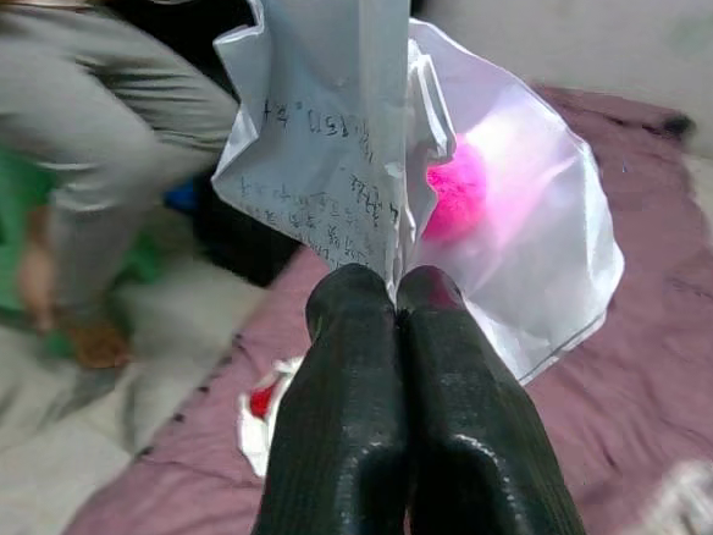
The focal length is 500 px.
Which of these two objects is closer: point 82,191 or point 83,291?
point 82,191

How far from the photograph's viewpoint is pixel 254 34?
0.372 feet

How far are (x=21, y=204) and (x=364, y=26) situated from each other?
3.274 feet

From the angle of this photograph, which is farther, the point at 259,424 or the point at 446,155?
the point at 259,424

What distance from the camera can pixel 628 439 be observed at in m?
0.462

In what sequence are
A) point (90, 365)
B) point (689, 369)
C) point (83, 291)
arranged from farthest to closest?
point (90, 365), point (83, 291), point (689, 369)

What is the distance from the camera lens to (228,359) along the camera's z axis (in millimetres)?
497

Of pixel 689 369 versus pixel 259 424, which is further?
pixel 689 369

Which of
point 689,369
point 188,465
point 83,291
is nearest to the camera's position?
point 188,465

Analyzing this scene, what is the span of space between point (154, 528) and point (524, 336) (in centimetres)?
33.4

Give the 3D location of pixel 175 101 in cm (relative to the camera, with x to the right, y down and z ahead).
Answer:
(-32.9, -30.0, 89.7)

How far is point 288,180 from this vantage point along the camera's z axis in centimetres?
13.9

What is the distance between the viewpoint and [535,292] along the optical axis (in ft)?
0.402

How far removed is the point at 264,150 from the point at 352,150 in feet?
0.099

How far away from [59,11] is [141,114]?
0.196 metres

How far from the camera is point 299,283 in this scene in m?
0.611

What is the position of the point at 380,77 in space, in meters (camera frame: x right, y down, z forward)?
(0.005, -0.037, 0.097)

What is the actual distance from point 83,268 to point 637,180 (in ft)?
3.334

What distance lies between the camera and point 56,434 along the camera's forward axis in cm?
89.2

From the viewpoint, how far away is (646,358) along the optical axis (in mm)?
567

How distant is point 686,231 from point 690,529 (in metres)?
0.644

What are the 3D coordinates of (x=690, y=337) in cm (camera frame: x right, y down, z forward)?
(39.8, 8.4, 60.0)

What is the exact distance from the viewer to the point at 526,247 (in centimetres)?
12.2
